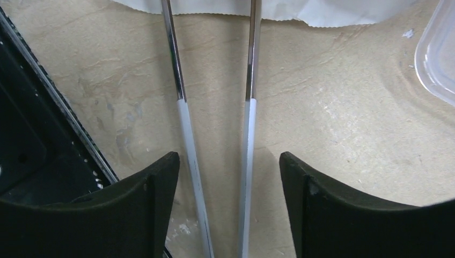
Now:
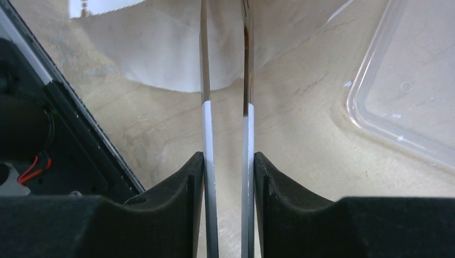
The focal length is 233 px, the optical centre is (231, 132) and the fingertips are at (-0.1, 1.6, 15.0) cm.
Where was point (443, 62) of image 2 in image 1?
out of view
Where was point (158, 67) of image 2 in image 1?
out of view
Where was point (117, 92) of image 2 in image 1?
[72, 13]
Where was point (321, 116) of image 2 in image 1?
[369, 75]
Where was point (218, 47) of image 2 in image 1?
out of view
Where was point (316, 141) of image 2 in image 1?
[359, 110]
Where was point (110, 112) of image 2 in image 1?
[59, 42]
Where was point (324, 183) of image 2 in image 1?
[365, 167]
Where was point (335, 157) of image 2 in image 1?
[382, 133]
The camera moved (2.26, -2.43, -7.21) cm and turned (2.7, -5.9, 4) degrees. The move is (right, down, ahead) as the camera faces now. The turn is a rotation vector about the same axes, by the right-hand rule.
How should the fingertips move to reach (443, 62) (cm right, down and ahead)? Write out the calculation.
Same point in image 1: out of view, so can't triangulate
Depth by eye ≈ 21.7 cm
Right of the camera ≈ 20.1 cm
Down from the camera ≈ -6.6 cm
From the fingertips = (right, down, depth) - fingertips = (20.1, -6.6, 21.7) - (-0.1, 1.6, 15.0) = (20.2, -8.2, 6.7) cm
Between the fingers? no
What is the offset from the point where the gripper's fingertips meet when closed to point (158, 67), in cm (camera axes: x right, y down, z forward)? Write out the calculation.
Same point in image 1: out of view, so can't triangulate
Depth by eye ≈ 23.8 cm
Right of the camera = (x - centre x) × depth / focal length = (158 - 231) × 23.8 / 233 = -7.5 cm
Down from the camera = (y - centre y) × depth / focal length = (67 - 132) × 23.8 / 233 = -6.6 cm
From the fingertips = (right, down, depth) - fingertips = (-7.5, -6.6, 23.8) - (-0.1, 1.6, 15.0) = (-7.4, -8.2, 8.8) cm
Between the fingers? no
